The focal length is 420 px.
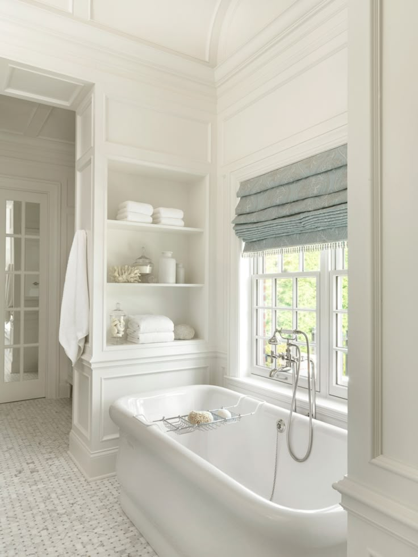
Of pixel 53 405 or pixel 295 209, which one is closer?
pixel 295 209

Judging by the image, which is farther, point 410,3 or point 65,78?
point 65,78

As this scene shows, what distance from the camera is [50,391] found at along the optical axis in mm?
4629

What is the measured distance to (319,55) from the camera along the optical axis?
242 centimetres

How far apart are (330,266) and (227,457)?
130 centimetres

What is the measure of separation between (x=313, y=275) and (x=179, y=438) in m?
1.31

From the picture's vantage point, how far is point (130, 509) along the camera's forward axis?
2273 mm

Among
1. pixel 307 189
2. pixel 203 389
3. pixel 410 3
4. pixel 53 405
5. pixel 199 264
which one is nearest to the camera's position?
pixel 410 3

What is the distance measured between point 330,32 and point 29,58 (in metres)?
1.81

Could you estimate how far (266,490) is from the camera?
2.24 metres

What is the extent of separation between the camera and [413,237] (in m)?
0.85

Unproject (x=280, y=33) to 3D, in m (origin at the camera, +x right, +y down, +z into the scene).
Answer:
(0.45, -1.55, 2.63)

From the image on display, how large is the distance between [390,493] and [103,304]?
7.50 ft

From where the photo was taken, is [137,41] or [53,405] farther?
[53,405]

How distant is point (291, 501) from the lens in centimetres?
209

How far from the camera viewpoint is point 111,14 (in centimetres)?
279

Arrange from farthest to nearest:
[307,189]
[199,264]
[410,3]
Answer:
[199,264] > [307,189] > [410,3]

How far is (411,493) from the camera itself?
0.83m

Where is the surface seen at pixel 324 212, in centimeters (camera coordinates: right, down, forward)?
(63, -36, 228)

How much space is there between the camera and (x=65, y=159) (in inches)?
188

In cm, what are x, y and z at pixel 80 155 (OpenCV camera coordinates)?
(-97, -93, 313)

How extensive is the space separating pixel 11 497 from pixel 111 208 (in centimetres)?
203

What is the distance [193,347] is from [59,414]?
1.75 metres
